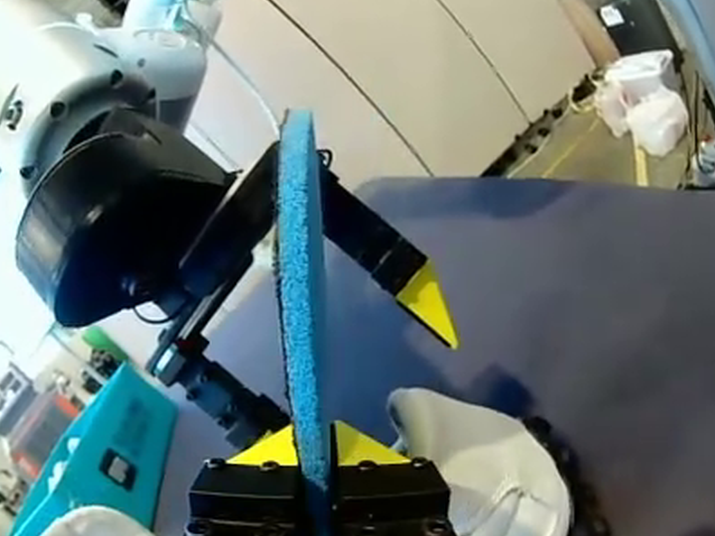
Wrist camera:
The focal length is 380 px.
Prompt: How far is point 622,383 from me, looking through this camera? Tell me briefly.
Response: 16.9 centimeters from the camera.

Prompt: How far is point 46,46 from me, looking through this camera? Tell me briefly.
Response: 12.9 centimeters from the camera.

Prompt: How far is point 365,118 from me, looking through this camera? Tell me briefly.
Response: 205.5 centimeters from the camera.

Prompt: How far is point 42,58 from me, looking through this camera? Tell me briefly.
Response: 12.6 centimeters from the camera.

